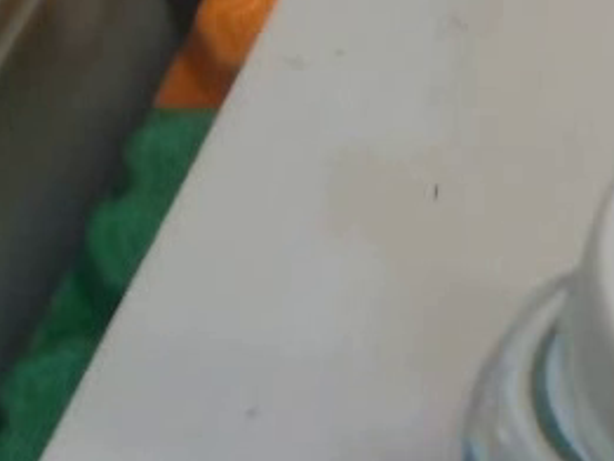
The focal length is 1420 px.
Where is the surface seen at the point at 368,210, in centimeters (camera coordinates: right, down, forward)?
(2.3, -0.8, 53.1)

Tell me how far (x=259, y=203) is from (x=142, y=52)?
0.538m

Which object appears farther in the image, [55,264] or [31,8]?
[55,264]

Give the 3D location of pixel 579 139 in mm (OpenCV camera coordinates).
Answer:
(104, -35, 539)

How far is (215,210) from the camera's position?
53.7 centimetres

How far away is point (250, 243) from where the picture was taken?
52.9 cm

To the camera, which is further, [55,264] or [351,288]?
[55,264]

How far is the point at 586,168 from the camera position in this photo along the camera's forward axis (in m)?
0.532

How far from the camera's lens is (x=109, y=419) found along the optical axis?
497 mm

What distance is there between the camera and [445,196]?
532 millimetres

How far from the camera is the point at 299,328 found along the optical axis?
1.669 ft

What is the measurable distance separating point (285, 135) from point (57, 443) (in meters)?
0.147

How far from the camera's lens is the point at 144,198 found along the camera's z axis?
2.618 feet

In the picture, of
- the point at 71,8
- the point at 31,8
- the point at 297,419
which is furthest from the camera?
the point at 71,8

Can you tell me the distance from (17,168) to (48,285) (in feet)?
0.337

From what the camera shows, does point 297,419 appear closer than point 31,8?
Yes

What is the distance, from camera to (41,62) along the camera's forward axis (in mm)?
909

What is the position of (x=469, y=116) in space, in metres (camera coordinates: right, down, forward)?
(0.063, -0.044, 0.549)

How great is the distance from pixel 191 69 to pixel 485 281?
41.4cm

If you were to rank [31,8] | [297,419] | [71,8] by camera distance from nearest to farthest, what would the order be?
1. [297,419]
2. [31,8]
3. [71,8]

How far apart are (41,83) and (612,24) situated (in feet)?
1.485

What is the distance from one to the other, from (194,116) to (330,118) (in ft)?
0.959

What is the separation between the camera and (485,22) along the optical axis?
22.50 inches
